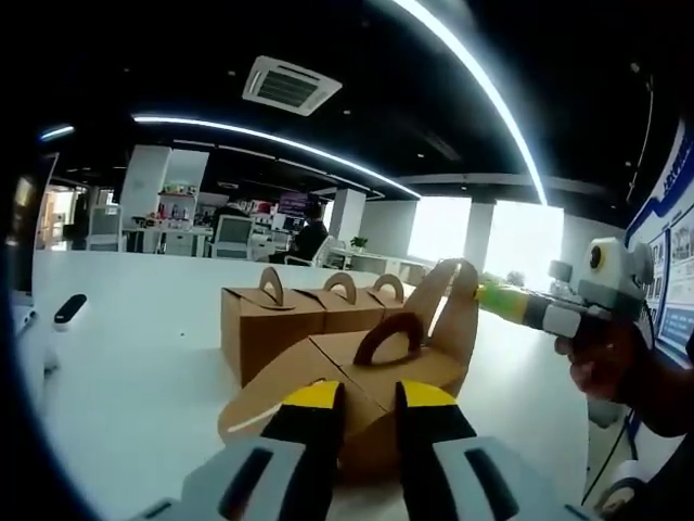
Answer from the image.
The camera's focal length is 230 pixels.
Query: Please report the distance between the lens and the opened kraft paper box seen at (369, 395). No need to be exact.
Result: 11 centimetres
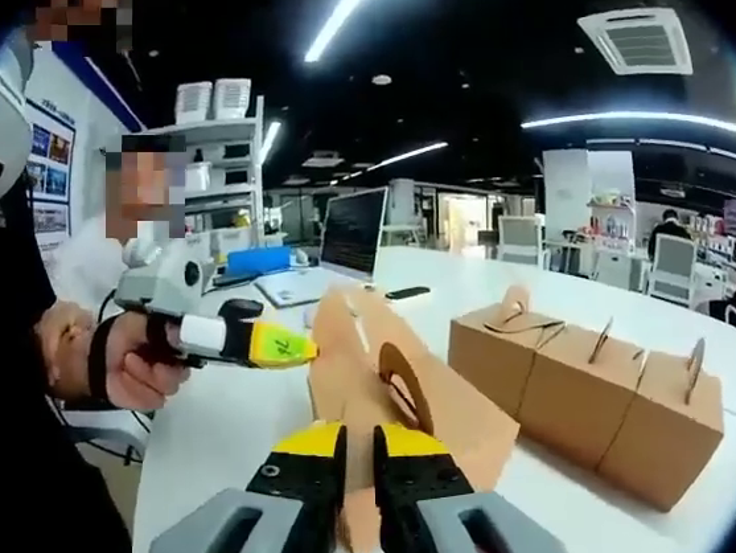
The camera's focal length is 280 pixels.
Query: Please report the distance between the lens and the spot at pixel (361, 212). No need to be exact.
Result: 77 centimetres
